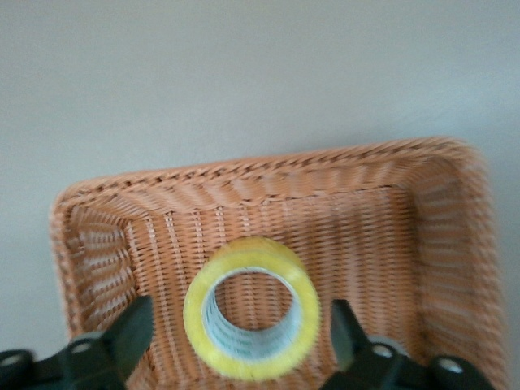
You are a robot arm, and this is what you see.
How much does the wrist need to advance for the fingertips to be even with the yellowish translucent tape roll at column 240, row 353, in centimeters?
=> About 10.0 cm along the axis.
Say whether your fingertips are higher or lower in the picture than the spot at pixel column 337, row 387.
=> In the picture, the fingertips appear higher than the spot at pixel column 337, row 387.
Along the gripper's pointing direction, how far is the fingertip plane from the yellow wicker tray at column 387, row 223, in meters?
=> 0.136 m forward.
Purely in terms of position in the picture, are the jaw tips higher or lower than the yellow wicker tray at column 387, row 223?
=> In the picture, the jaw tips appear lower than the yellow wicker tray at column 387, row 223.
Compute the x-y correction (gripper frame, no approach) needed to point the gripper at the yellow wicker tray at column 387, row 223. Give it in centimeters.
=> You'd move 12.8 cm to the right and 2.7 cm up.
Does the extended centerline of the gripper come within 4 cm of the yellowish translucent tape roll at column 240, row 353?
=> No.
